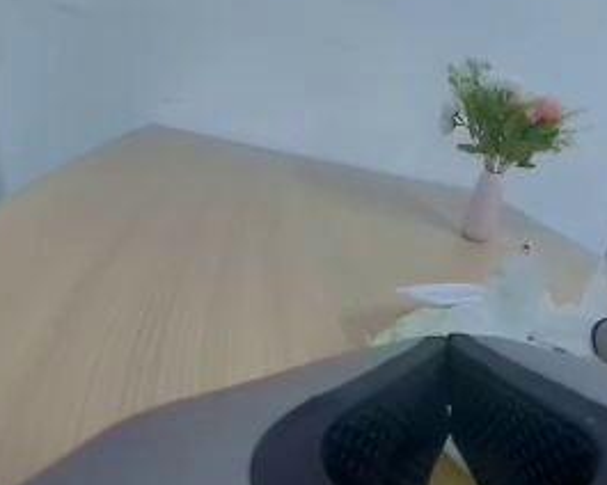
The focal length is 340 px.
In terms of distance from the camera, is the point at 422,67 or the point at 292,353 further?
the point at 422,67

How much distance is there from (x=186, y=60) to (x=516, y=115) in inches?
29.41

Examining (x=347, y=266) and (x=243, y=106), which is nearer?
(x=347, y=266)

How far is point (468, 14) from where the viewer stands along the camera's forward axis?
2.479ft

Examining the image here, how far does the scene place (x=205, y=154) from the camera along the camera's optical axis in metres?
0.704

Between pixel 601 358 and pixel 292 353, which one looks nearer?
pixel 601 358

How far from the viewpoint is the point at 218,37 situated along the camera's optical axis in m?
0.774

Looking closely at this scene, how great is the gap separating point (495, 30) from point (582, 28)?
1.309ft

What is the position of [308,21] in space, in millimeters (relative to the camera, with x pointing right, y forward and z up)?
(-23, 764, 529)

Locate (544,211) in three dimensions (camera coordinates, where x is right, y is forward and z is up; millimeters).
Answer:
(868, 1059, 89)

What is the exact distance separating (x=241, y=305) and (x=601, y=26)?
1.418 meters

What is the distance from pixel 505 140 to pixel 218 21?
2.320 feet

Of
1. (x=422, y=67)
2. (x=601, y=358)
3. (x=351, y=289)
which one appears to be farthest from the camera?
(x=422, y=67)

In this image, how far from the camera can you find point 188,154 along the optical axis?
0.676 metres

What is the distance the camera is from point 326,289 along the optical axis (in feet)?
1.126

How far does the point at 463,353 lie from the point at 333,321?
0.682ft

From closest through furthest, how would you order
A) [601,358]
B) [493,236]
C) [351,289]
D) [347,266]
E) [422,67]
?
[601,358] → [351,289] → [347,266] → [493,236] → [422,67]

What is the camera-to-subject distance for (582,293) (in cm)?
39.3

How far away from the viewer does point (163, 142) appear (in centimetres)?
70.8

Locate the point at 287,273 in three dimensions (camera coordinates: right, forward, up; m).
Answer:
(-0.016, 0.358, -0.030)

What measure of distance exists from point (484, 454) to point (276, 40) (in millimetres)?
893

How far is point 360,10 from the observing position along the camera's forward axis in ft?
2.475

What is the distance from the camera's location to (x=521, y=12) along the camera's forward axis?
0.748 meters
